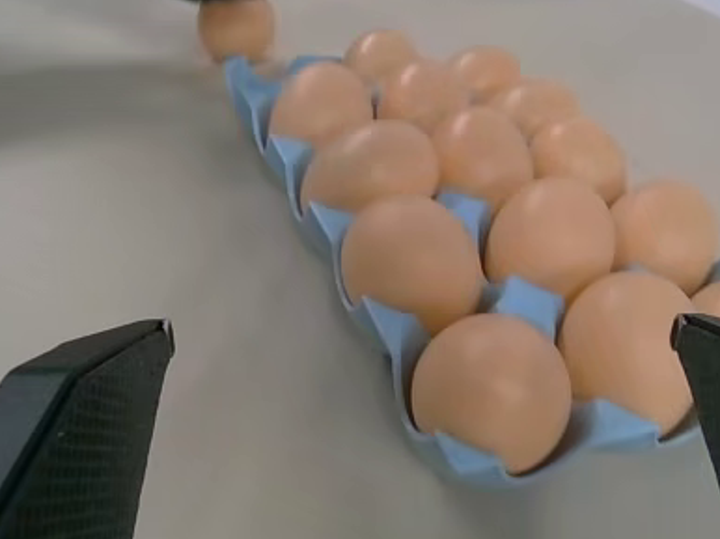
How far does point 245,359 sit from the carton at pixel 429,444, in m?
approx. 0.071 m
Distance of the carton at pixel 429,444 from camera < 0.4 m?
yes
How far back from the lens is point 245,359, in m?
approx. 0.222 m
Out of point 625,403 and point 99,394, which is closer in?
point 99,394
